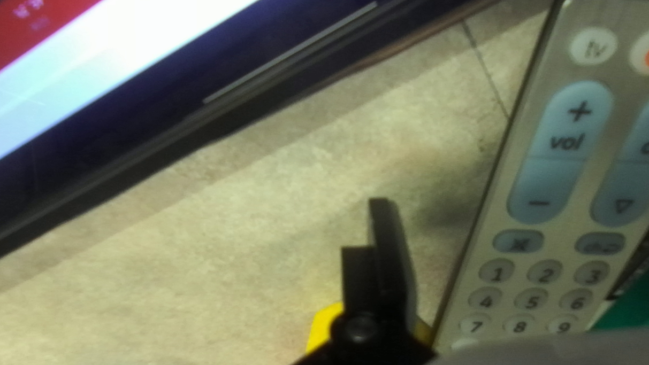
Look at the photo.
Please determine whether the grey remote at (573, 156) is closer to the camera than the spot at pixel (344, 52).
No.
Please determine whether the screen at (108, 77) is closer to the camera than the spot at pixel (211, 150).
Yes.
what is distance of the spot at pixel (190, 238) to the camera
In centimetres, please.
About 18.0 centimetres.
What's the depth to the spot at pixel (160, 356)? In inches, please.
About 9.0 inches.
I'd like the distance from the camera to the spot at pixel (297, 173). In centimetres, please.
About 16.3 centimetres.
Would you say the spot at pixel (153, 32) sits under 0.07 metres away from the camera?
No.
